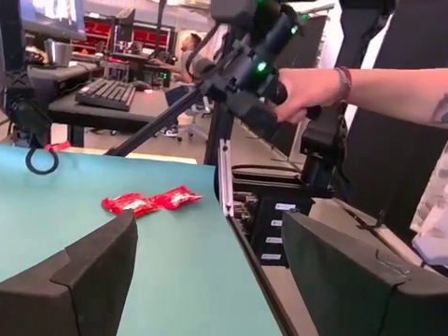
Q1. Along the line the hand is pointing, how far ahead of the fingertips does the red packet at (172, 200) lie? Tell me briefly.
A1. Close to 376 millimeters.

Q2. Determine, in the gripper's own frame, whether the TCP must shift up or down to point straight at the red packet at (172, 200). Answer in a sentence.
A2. The gripper should go down.

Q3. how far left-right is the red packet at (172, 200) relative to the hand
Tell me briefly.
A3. 31 millimeters left.

